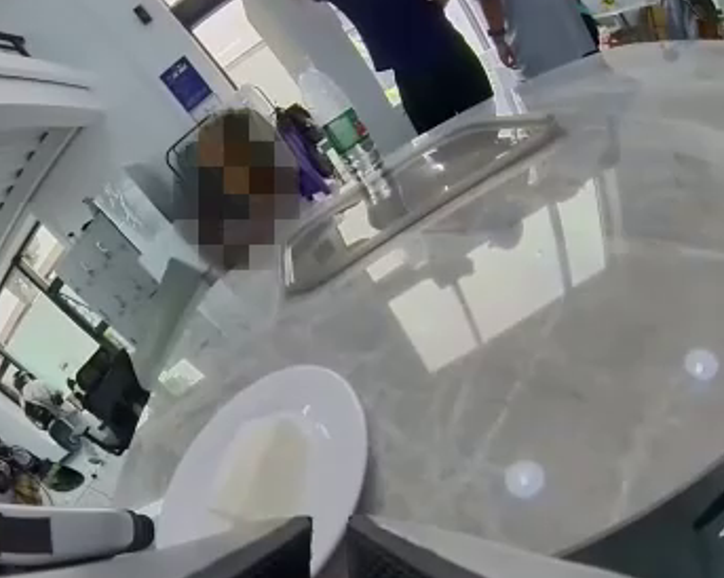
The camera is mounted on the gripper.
[INFO] camera depth of the plate at (324, 416): 0.15 m
[INFO] measured depth of the surface at (91, 268): 2.50 m
[INFO] estimated depth of the surface at (169, 146): 2.65 m
